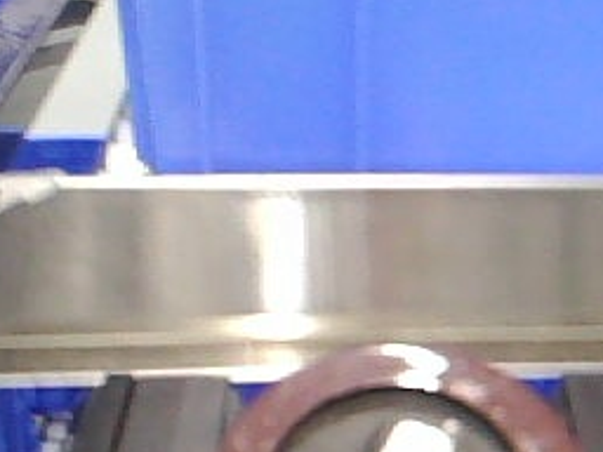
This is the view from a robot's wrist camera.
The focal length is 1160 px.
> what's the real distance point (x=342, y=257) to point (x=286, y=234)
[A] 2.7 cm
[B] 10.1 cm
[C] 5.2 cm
A
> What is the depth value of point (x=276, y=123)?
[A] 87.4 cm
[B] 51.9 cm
B
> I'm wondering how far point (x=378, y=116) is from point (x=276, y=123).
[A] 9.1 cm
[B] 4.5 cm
B
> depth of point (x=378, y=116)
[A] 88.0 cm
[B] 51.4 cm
B
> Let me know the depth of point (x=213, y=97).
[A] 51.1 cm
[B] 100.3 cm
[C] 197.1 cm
A
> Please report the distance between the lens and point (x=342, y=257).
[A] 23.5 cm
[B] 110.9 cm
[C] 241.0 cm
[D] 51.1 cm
D
